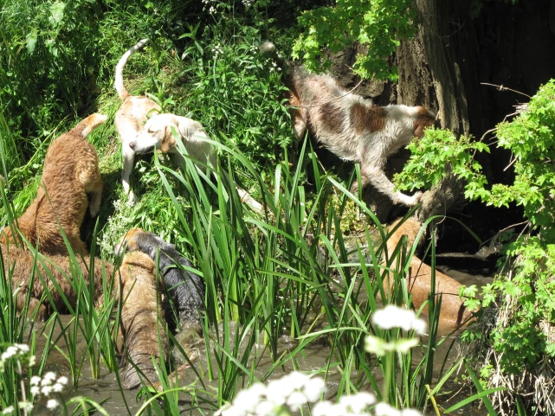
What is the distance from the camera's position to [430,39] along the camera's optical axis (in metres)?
6.45

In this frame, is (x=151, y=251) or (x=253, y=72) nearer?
(x=151, y=251)

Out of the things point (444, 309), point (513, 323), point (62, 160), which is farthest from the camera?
point (62, 160)

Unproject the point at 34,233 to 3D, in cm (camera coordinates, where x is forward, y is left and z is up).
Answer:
(653, 213, -22)

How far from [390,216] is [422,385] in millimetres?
3515

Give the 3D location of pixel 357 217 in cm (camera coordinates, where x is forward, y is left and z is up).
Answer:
(749, -80, -10)

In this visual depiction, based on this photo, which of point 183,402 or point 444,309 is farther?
point 444,309

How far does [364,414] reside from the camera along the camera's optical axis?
1.60 metres

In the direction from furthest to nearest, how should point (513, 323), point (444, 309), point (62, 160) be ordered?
1. point (62, 160)
2. point (444, 309)
3. point (513, 323)

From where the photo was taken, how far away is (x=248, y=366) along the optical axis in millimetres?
5297

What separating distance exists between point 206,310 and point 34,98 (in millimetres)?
4867

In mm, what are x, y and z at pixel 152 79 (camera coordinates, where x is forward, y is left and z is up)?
(8071, 1354, 1401)

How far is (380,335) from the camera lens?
4086mm

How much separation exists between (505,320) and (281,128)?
3.47 meters

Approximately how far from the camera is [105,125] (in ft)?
26.9

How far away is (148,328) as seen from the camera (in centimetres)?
543

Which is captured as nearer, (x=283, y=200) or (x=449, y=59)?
(x=283, y=200)

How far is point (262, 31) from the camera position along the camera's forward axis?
844 cm

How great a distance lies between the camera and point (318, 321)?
5.78 metres

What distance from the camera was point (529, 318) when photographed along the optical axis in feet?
13.4

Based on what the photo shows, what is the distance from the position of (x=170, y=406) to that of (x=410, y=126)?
4.37 metres

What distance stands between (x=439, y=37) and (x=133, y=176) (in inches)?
128

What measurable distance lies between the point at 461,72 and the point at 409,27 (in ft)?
6.97
